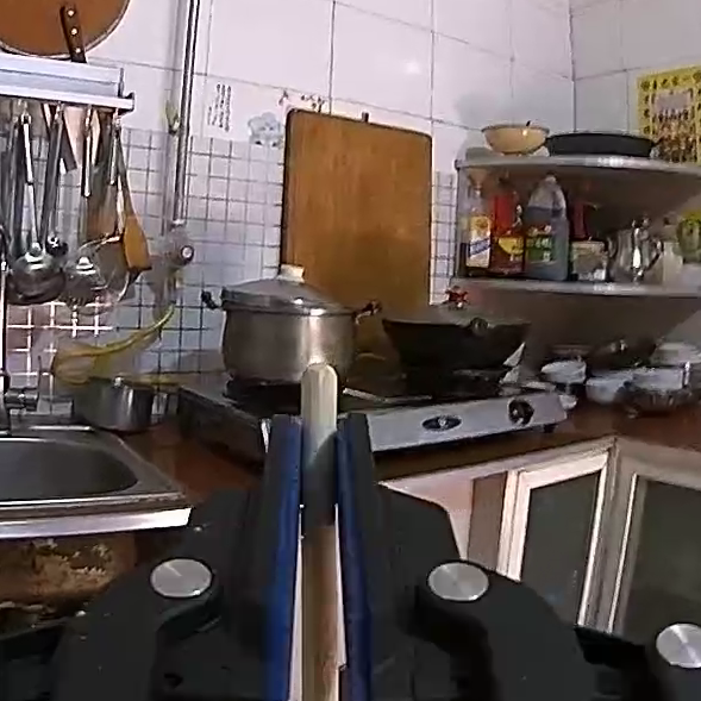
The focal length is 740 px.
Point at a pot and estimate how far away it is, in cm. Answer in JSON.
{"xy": [280, 324], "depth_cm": 124.3}
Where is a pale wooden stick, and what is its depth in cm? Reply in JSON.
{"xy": [319, 620], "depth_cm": 10.5}
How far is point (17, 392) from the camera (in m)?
1.304
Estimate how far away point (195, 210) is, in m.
1.559
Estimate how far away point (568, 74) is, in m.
2.280
